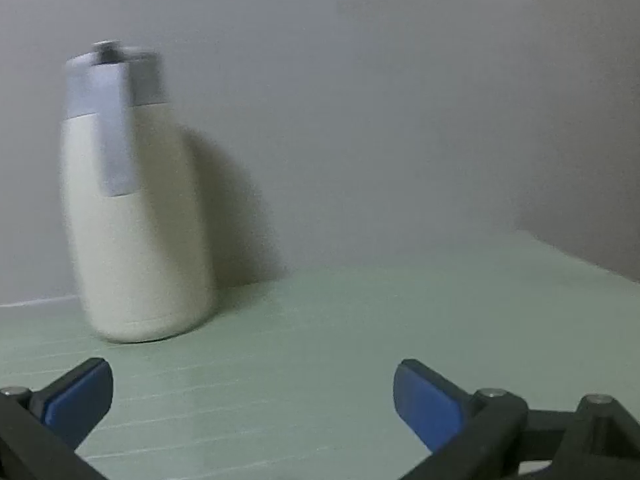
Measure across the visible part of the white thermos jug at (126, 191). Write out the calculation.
Real size ≈ 12.7 cm
Edges: (64, 203), (194, 178)
Size in pixels = sqrt((194 - 64)^2 + (203 - 178)^2) = 132 px
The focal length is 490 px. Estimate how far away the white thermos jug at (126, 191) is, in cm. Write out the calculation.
Depth = focal length * real size / size in pixels = 490 * 12.7 / 132 = 47.1 cm
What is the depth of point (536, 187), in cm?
64.6
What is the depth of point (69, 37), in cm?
51.1
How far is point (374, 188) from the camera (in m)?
0.604
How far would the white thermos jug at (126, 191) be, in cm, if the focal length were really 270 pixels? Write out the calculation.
Depth = focal length * real size / size in pixels = 270 * 12.7 / 132 = 26.0 cm
